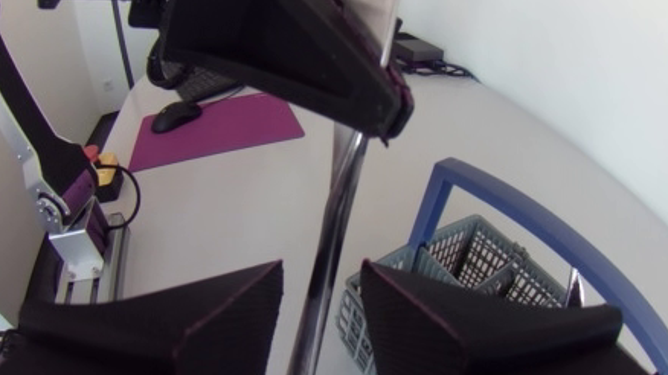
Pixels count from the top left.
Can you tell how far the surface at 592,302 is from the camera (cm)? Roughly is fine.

34 centimetres

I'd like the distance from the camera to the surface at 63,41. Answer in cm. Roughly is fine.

176 centimetres

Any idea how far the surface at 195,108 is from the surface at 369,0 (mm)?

732 millimetres

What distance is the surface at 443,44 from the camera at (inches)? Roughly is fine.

40 inches

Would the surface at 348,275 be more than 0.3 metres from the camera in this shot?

yep

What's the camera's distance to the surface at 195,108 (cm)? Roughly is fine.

72 centimetres

